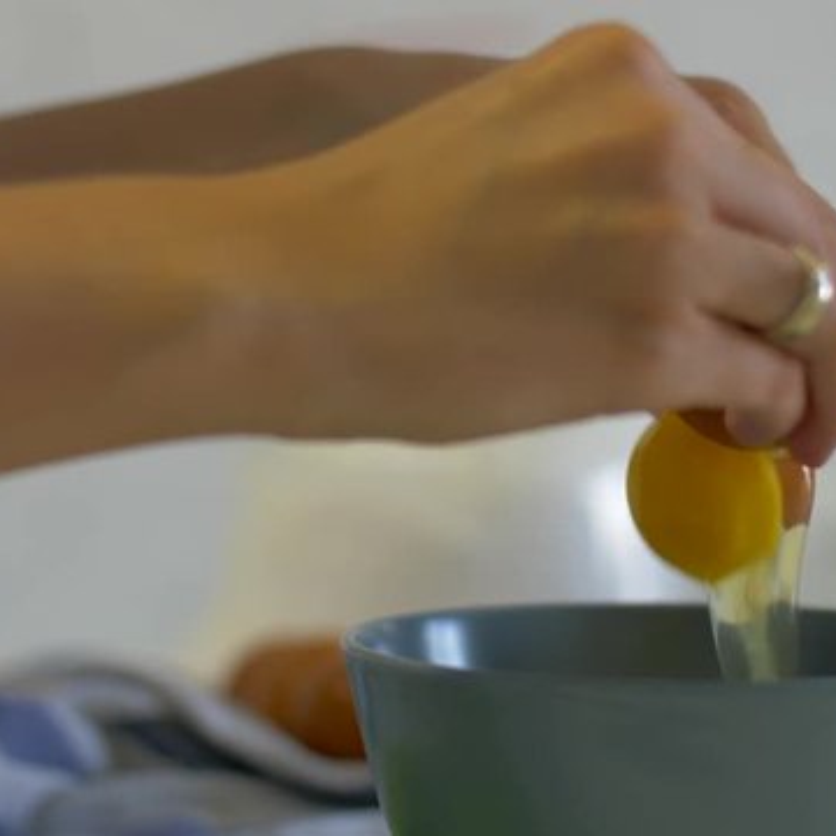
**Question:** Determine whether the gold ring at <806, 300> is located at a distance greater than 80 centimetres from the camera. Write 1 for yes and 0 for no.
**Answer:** 0

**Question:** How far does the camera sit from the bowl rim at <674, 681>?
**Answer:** The depth is 65.8 centimetres.

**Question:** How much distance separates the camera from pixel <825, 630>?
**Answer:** Maybe 76.9 centimetres.

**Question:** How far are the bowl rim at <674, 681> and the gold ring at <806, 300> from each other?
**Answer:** Just about 8.9 centimetres.

